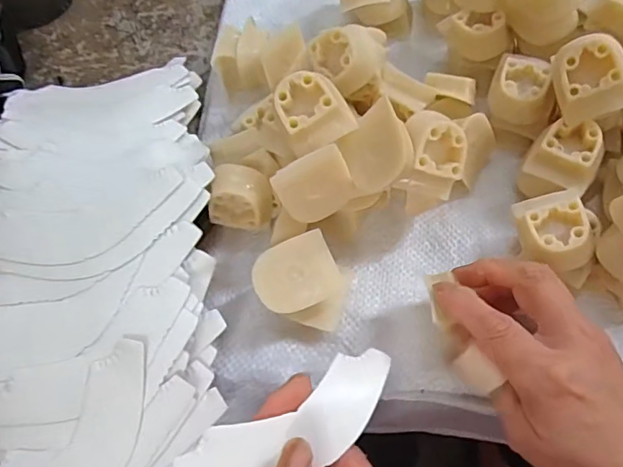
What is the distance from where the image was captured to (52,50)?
1.421 feet

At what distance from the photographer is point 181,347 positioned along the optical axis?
0.274 meters

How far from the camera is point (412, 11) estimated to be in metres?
0.409

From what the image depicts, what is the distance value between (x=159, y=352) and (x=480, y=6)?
299 millimetres

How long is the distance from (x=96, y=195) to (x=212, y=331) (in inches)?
4.18

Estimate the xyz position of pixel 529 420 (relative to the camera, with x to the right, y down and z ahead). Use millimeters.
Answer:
(102, 87, 224)

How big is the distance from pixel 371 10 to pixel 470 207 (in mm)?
168

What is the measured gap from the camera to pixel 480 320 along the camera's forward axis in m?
0.236

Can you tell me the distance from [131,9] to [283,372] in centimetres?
34.1

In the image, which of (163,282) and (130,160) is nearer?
(163,282)

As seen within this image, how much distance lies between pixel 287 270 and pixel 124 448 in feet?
0.408

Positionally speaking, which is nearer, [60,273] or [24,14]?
[60,273]

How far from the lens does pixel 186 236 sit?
296mm

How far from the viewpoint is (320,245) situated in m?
0.288

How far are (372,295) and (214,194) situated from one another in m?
0.112

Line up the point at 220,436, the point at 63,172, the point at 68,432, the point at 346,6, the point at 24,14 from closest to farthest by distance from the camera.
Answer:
the point at 220,436 < the point at 68,432 < the point at 63,172 < the point at 346,6 < the point at 24,14

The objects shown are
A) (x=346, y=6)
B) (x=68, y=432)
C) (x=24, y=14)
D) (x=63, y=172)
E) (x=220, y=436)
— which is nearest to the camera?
(x=220, y=436)

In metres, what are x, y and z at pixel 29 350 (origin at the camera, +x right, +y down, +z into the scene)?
(-0.150, 0.063, 0.279)

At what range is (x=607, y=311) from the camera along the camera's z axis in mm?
286

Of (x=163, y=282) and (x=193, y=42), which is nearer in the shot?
(x=163, y=282)

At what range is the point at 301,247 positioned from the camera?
287 millimetres

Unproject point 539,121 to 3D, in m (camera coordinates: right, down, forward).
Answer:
(0.148, -0.072, 0.317)

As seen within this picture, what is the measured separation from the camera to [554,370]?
0.700 feet
